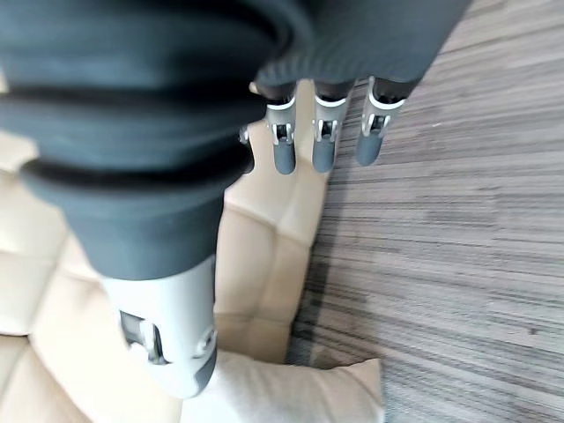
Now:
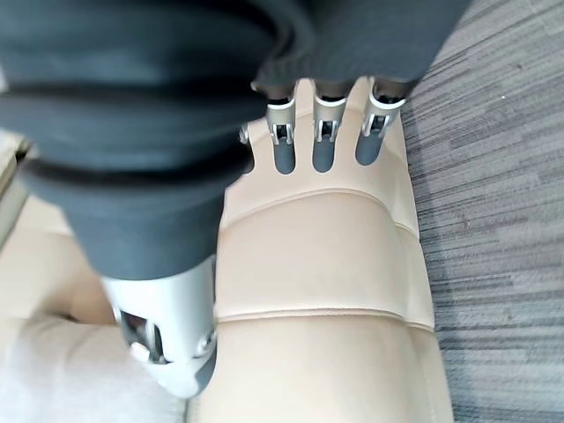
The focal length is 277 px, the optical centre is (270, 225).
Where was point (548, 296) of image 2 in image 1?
[387, 320]
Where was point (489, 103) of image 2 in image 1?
[423, 127]
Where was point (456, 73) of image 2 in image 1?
hidden
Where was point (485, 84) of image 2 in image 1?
[429, 104]
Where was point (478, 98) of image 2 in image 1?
[417, 118]
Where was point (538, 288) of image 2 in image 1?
[383, 312]
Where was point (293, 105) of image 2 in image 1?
on the gripper
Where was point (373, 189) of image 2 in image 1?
[246, 205]
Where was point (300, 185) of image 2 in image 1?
hidden
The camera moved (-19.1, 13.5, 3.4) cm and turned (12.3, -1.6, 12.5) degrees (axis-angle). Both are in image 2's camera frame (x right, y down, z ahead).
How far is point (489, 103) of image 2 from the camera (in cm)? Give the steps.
Same point in image 1: (423, 127)
Lens distortion: small
With the camera's turn undone = (423, 127) rotated by (-12.3, 1.6, -12.5) degrees = (406, 159)
Disparity in x = 406 - 489 = -83 px
Pixels from centre = 406 - 270 = 136 px
Depth = (focal length * move right - pixels from centre * move ahead) / disparity = (277 * (-19.1) - 136 * 3.4) / (-83) = (-5290.7 - 462.4) / (-83) = -5753.1 / (-83) = 69.3 cm
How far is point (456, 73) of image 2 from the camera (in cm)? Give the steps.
Same point in image 1: hidden, so can't triangulate
Depth by eye ~ 77.3 cm
